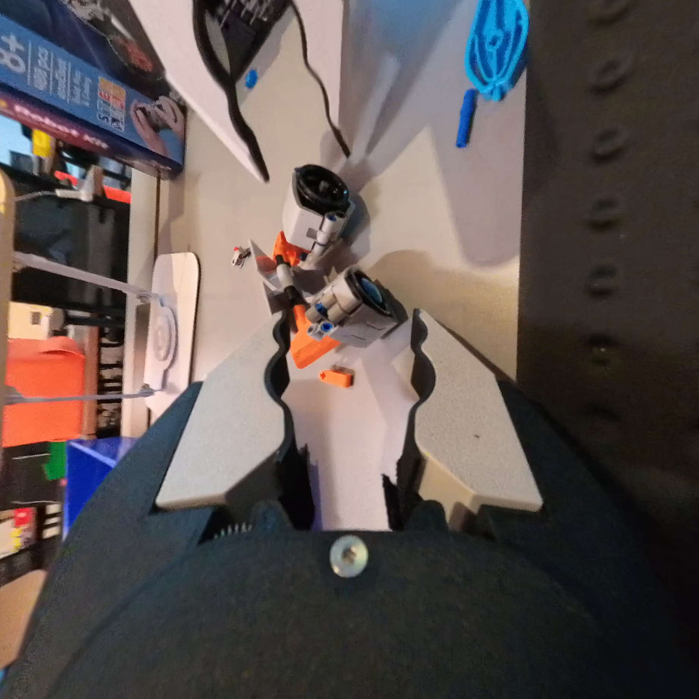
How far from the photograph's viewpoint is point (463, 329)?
0.147m

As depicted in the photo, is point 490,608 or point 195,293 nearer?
point 490,608

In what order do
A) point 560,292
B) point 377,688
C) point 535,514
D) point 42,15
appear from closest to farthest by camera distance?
point 377,688, point 535,514, point 560,292, point 42,15

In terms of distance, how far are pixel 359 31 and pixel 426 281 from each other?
178 millimetres

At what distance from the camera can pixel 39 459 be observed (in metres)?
2.088

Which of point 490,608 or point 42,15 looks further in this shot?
point 42,15

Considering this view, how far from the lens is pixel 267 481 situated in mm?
69

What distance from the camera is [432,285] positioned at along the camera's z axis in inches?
6.22

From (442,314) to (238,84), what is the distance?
330 mm

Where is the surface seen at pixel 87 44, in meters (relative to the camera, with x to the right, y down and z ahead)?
(-0.275, -0.321, 0.316)

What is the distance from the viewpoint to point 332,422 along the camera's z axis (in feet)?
0.678

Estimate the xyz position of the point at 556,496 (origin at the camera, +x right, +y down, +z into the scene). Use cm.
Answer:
(4.1, 2.9, 6.2)

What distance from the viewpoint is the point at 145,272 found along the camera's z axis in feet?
1.664

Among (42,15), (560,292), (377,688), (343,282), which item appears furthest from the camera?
(42,15)

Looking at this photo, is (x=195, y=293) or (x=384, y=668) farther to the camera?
(x=195, y=293)

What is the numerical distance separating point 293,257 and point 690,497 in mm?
200

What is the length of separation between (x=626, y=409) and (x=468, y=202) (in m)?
0.107

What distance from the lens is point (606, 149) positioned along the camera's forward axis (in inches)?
3.79

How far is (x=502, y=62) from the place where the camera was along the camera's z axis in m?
0.132

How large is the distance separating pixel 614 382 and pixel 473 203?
3.81 inches

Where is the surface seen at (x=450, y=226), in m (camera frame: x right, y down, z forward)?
(0.051, -0.062, 0.152)

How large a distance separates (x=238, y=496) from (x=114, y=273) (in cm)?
159.0

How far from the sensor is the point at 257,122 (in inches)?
10.88
